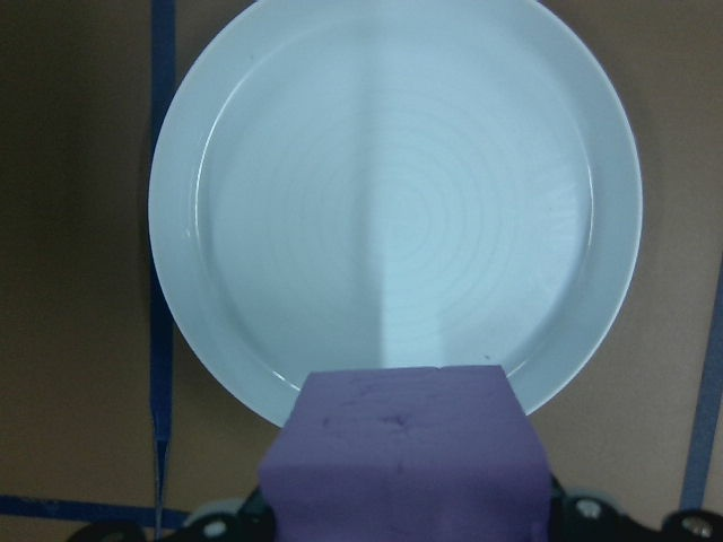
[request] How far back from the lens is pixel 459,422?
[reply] Pixel 459,422 sits about 0.129 m away.
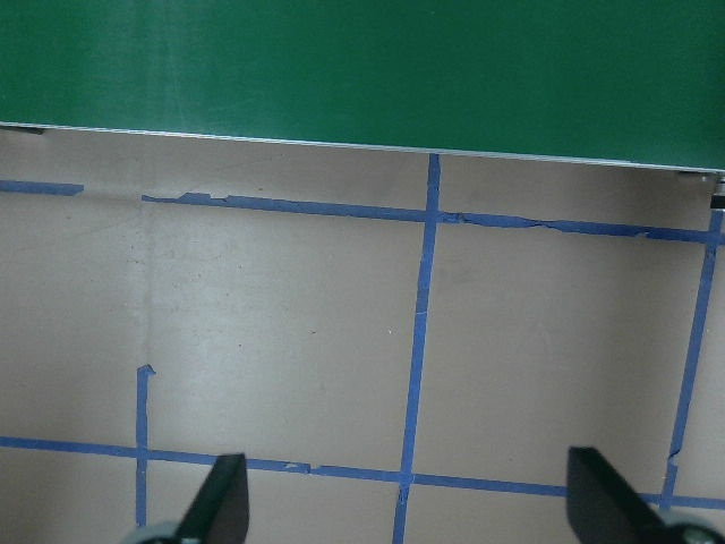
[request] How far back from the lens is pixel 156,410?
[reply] Pixel 156,410 sits about 0.488 m away.
